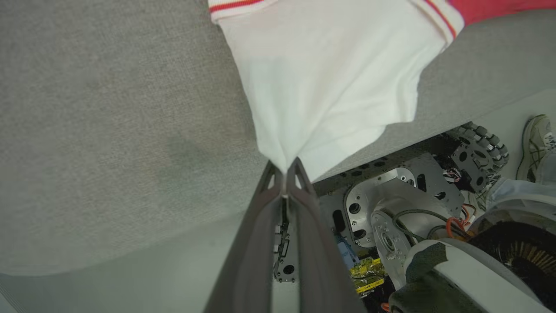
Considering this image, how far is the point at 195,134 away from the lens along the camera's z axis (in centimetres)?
17.2

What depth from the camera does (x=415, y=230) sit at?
353mm

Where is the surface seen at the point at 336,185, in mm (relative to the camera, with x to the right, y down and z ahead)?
(133, 80, 474)

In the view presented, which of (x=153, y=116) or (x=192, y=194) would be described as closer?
(x=153, y=116)

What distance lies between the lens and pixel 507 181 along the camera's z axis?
0.646 metres

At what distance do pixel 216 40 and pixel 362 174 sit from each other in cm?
42.3

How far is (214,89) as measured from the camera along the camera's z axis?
163mm

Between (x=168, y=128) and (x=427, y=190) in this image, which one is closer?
(x=168, y=128)

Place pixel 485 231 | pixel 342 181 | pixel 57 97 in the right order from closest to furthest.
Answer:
pixel 57 97 < pixel 485 231 < pixel 342 181

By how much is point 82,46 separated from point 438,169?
0.686 meters

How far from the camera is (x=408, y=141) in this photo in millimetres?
236

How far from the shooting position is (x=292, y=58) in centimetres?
12.7

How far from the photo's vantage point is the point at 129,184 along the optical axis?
175 millimetres

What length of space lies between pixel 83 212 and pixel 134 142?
79mm

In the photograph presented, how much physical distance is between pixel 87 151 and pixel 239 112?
0.120 m

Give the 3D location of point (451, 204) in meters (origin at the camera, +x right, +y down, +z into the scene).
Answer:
(0.480, 0.152, 0.571)

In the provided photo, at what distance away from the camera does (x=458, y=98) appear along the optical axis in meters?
0.225

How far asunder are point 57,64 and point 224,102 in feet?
0.376

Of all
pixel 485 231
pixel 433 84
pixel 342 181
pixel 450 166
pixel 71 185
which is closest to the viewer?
pixel 71 185

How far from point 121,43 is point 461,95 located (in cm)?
31.8

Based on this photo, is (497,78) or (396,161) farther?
(396,161)

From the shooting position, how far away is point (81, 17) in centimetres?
13.2

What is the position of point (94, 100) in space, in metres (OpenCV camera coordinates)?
(-0.131, -0.035, 0.148)
